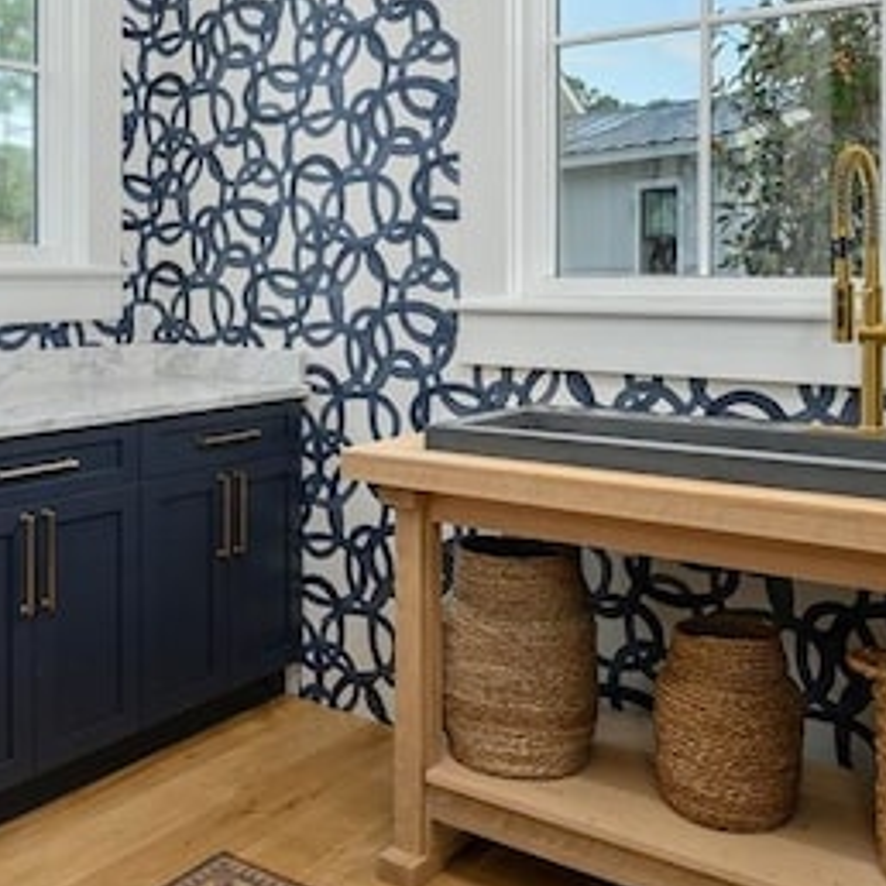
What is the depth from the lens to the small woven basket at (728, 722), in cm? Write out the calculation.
Opposite edges: (728, 610), (728, 833)
Real size across the line of sight ~ 38.4 cm
Size in pixels = 833 - 610 = 223 px
Focal length ~ 1100 px
Distance = focal length * real size / size in pixels = 1100 * 38.4 / 223 = 189.4 cm
